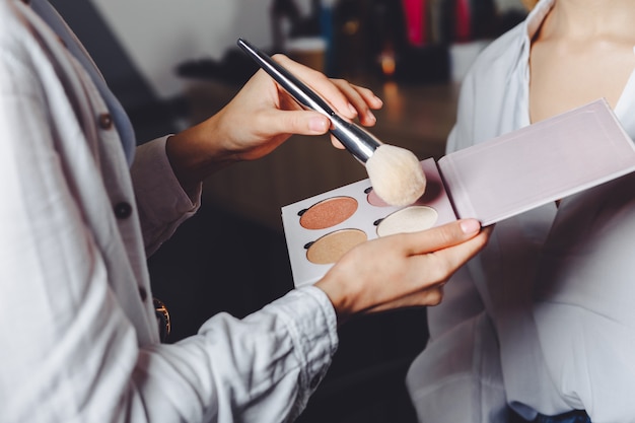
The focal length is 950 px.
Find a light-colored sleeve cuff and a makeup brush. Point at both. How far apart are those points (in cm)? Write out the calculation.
Light-colored sleeve cuff: at (310, 337), depth ≈ 70.4 cm
Makeup brush: at (357, 140), depth ≈ 76.2 cm
Gap across the image ≈ 15.4 cm
Depth gap = 76.2 - 70.4 = 5.8 cm
Total distance = √(gap across the image² + depth gap²) = √(15.4² + 5.8²) = 16.5 cm
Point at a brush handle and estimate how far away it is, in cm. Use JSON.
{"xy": [316, 103], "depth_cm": 79.4}
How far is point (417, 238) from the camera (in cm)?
72.9
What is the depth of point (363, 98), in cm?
86.5
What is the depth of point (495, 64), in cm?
102.4
